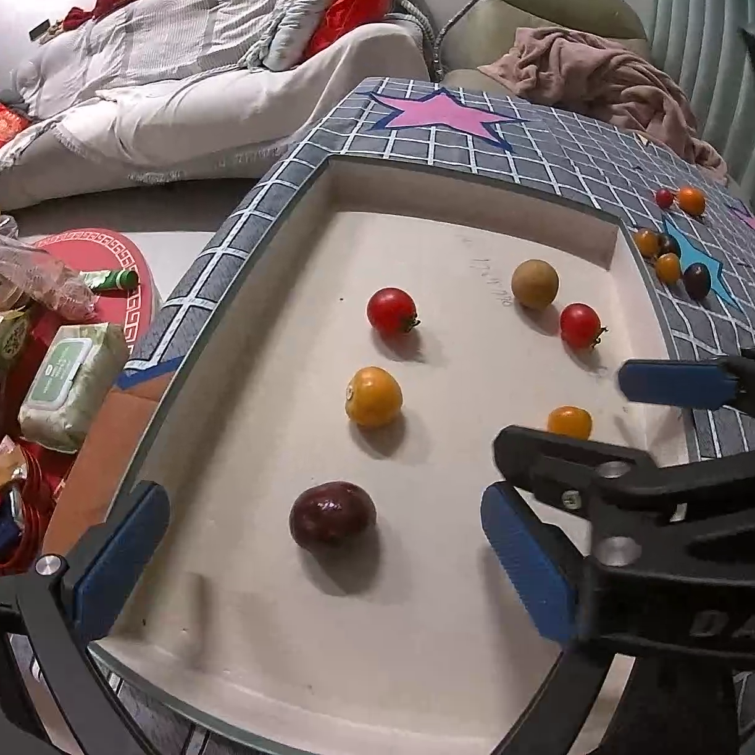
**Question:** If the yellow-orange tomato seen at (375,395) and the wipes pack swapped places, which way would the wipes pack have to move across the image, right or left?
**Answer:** right

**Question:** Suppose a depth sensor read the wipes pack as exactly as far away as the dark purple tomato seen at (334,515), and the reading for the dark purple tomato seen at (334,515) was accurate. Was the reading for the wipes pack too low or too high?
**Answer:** too low

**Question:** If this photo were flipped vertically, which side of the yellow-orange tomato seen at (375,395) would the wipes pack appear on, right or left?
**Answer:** left

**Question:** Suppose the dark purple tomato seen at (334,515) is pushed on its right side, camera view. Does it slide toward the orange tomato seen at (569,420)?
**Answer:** no

